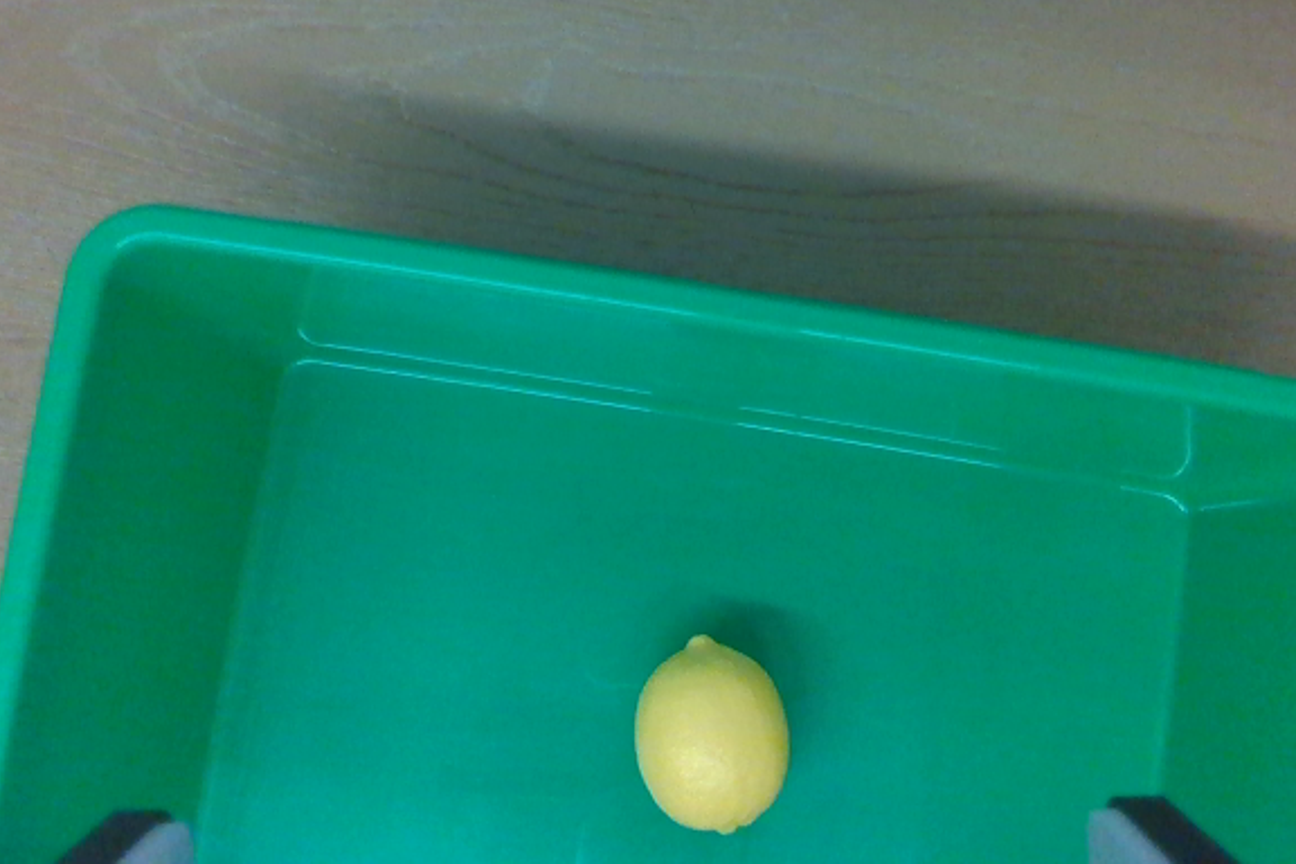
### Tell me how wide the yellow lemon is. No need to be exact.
About 6 centimetres

